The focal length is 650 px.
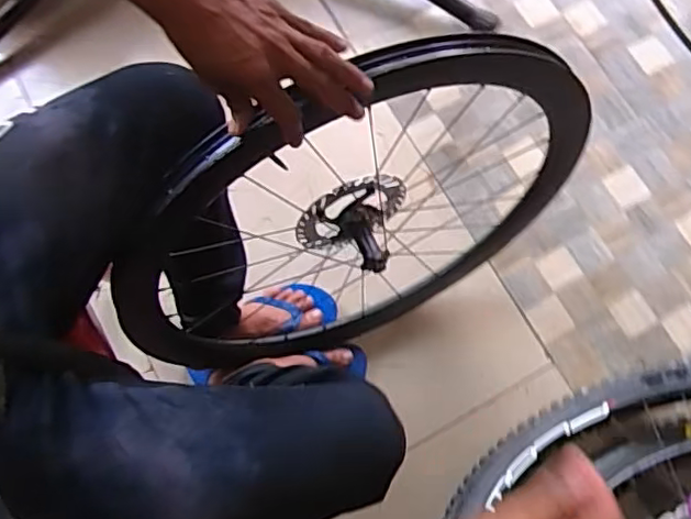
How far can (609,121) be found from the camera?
1216mm

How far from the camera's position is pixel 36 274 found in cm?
57.4

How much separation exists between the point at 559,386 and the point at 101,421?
766 mm

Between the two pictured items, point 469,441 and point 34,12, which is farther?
point 34,12

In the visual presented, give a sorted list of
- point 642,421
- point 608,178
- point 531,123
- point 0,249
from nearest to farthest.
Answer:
point 0,249 → point 531,123 → point 642,421 → point 608,178

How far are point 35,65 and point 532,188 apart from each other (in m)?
0.980

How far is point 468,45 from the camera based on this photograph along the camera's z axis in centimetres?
58.7

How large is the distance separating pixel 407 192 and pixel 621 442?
0.543 m

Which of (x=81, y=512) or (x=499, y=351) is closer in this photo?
(x=81, y=512)

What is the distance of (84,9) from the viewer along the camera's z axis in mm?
1270

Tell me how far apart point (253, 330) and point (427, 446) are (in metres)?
0.348

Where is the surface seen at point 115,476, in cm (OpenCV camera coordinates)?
(-18.8, 17.8, 53.3)

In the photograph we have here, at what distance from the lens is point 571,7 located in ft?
4.218

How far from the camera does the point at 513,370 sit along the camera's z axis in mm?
1098

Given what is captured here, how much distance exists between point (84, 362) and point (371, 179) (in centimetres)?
38.6

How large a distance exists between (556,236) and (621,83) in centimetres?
33.8

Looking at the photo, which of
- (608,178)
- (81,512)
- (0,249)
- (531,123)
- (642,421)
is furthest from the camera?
(608,178)

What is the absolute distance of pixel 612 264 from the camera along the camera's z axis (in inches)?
45.14

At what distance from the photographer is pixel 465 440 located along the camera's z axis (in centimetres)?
106.6

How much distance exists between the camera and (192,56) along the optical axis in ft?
1.614

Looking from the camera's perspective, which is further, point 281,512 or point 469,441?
point 469,441

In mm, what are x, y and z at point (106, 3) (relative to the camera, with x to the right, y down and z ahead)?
(-468, -499, 1270)

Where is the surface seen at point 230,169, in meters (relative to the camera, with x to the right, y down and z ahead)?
(-0.105, -0.082, 0.593)
